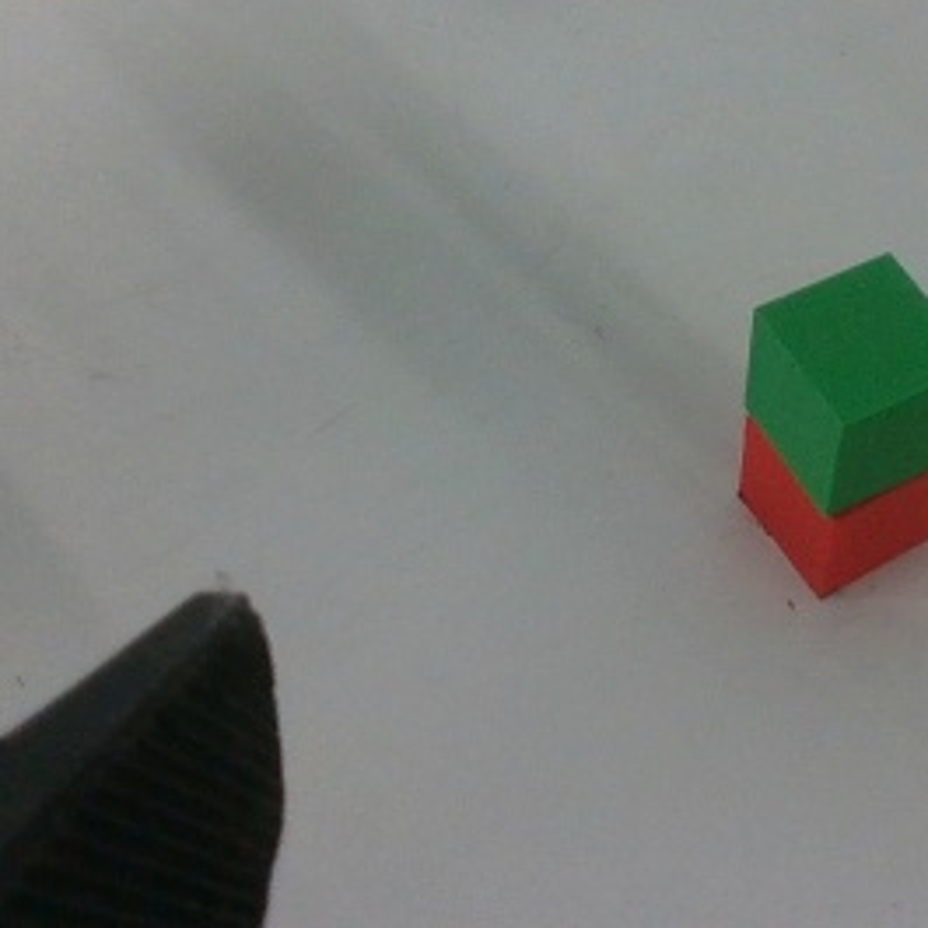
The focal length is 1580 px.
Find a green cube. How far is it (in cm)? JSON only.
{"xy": [863, 365], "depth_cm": 47.1}
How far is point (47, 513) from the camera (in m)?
0.542
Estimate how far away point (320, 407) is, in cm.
57.1
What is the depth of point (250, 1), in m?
0.701
